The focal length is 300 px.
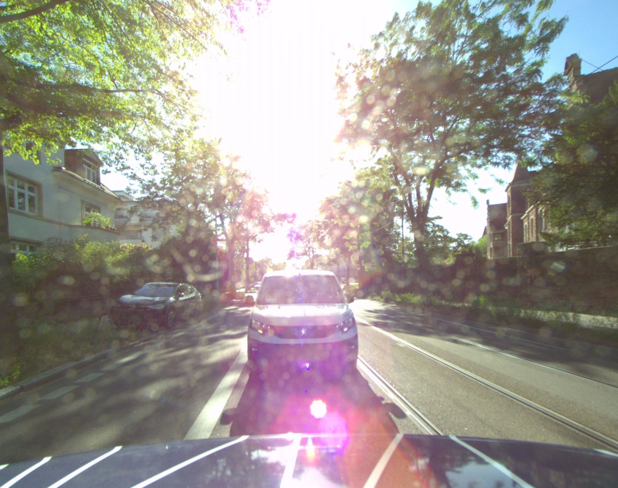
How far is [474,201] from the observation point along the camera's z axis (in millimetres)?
18067

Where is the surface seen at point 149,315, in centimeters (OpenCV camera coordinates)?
(-514, 228, 926)

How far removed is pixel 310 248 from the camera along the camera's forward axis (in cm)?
7326

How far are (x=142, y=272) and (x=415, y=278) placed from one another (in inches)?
816

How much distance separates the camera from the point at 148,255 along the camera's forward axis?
22.2 m

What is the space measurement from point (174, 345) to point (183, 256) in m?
21.5

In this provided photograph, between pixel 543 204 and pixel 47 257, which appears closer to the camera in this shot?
pixel 47 257

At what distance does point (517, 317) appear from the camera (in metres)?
8.95

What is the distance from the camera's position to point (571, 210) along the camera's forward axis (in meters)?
16.1

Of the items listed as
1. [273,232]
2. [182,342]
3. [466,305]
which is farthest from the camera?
[273,232]

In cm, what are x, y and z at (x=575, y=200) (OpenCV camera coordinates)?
(1170, -182, 1404)

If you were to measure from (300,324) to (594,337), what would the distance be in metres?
7.66

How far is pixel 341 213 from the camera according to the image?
2576 centimetres

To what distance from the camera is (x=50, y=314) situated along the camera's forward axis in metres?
9.80

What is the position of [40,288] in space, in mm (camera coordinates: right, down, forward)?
(-9052, 1491, 9645)

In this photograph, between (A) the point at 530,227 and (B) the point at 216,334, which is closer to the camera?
(B) the point at 216,334

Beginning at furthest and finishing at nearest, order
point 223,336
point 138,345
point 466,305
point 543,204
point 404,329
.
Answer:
point 543,204, point 466,305, point 404,329, point 223,336, point 138,345

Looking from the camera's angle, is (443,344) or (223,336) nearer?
(443,344)

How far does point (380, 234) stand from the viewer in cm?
4181

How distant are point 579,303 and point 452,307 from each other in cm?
407

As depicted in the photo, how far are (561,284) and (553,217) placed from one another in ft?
27.7

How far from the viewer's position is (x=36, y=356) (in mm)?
5332

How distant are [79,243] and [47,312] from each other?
33.3 ft
